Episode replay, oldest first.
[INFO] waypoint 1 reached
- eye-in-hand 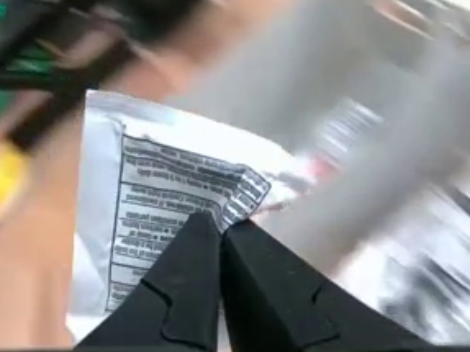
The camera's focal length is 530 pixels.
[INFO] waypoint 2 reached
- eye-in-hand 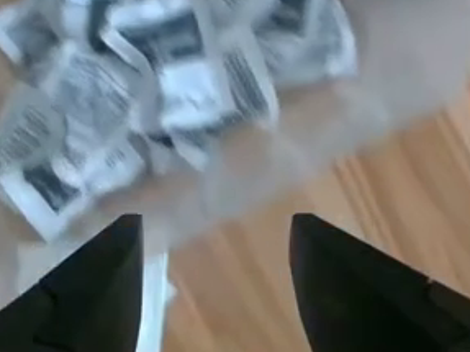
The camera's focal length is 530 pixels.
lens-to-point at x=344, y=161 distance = 25.2 cm
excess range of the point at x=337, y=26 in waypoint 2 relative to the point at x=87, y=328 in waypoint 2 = 17.3 cm
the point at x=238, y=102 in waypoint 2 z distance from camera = 22.3 cm
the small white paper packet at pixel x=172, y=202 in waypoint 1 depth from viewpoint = 11.1 cm
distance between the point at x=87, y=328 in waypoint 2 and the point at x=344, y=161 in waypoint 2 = 20.3 cm
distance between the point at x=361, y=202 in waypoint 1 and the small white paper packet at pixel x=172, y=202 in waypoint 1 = 20.6 cm
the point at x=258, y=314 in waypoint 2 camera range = 25.7 cm
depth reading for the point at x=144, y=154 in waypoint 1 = 11.2 cm
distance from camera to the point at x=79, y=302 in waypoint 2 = 6.8 cm
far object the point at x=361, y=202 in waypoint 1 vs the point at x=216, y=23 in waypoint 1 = the point at x=216, y=23 in waypoint 1
